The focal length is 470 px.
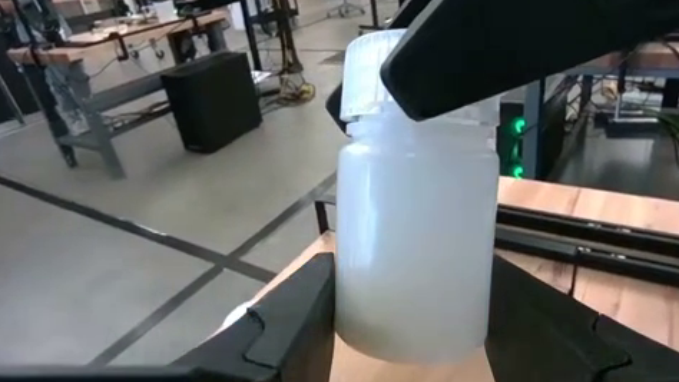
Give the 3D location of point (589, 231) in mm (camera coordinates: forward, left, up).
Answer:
(545, -306, -49)

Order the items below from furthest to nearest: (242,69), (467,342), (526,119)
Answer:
(242,69) > (526,119) > (467,342)

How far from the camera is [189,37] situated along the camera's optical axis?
3.854 m

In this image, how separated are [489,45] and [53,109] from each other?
402.6 centimetres

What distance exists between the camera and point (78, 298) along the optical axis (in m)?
2.069

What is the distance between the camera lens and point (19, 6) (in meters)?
3.237

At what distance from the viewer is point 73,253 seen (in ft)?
7.879

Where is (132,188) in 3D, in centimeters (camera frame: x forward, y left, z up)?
(299.6, 129.0, 1.7)

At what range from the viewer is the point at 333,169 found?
2813 millimetres

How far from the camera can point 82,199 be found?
9.713 feet

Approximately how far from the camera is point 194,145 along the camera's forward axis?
334.1cm

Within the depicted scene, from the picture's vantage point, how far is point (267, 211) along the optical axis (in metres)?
2.487

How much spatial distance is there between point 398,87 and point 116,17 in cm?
409.6

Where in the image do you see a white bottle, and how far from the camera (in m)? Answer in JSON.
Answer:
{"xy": [416, 222], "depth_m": 0.087}

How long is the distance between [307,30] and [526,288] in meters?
6.392

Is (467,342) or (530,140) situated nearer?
(467,342)

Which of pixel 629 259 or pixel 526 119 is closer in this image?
pixel 629 259

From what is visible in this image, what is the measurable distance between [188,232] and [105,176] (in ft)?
3.897
